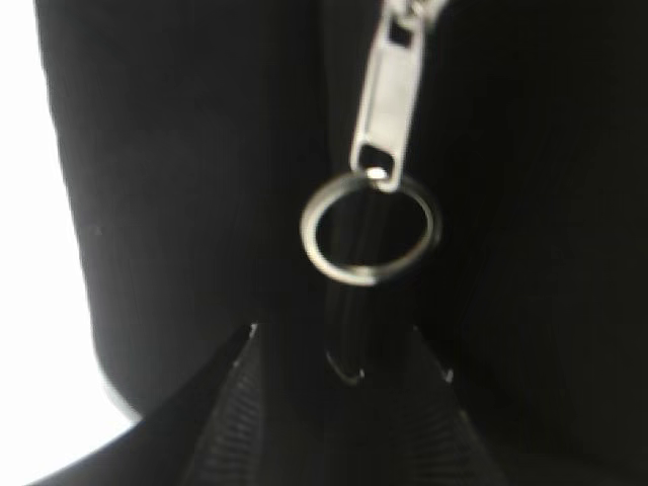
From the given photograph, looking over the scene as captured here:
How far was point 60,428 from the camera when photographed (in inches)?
5.48

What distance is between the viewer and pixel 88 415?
0.469 feet

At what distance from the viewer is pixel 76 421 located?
0.463ft

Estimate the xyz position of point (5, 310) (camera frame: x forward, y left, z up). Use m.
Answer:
(0.156, 0.100, -0.025)

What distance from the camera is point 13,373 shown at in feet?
0.477

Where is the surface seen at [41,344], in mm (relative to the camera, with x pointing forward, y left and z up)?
(152, 87, -35)

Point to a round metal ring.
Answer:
(371, 226)

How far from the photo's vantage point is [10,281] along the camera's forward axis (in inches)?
6.35

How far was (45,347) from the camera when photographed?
152mm

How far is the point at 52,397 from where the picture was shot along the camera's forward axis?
0.472 feet

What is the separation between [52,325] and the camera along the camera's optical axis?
15.6cm
